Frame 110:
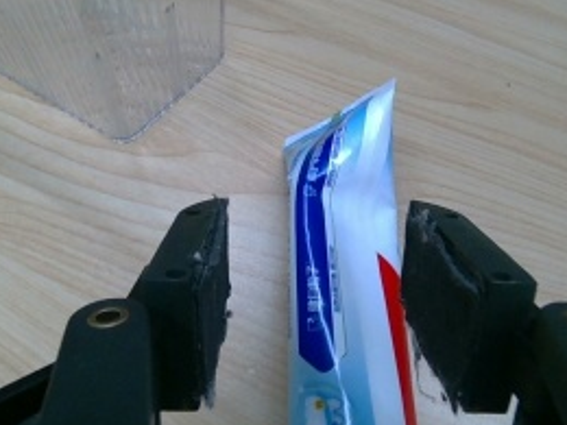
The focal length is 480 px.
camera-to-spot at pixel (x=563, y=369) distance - 0.061 m.
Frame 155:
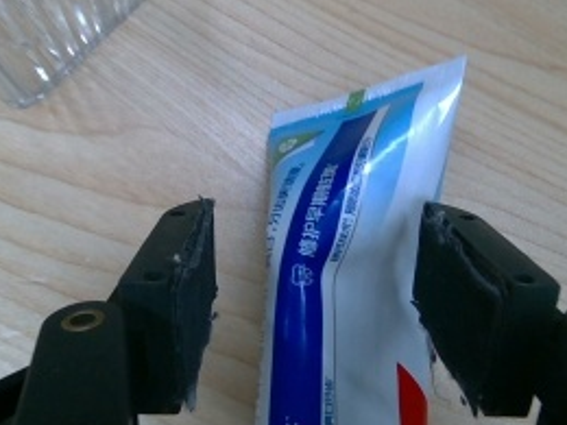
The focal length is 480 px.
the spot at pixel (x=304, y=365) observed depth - 0.094 m.
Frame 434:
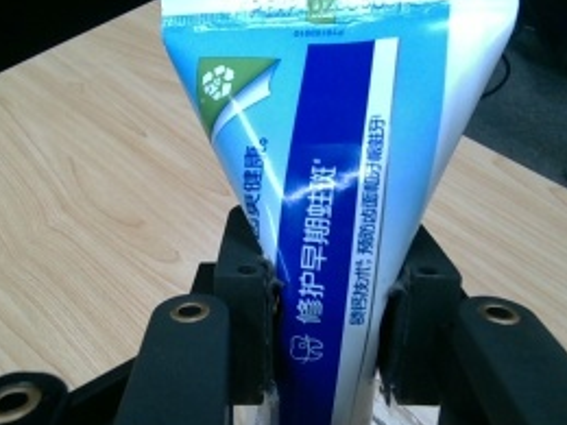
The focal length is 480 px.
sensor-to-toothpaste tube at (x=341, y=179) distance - 0.079 m.
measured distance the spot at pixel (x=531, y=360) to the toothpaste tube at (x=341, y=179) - 0.038 m.
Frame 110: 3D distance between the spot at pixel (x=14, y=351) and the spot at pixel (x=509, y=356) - 0.162 m.
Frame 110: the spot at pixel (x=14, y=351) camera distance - 0.165 m.
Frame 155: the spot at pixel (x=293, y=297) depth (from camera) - 0.097 m.
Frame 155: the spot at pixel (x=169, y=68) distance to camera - 0.148 m.
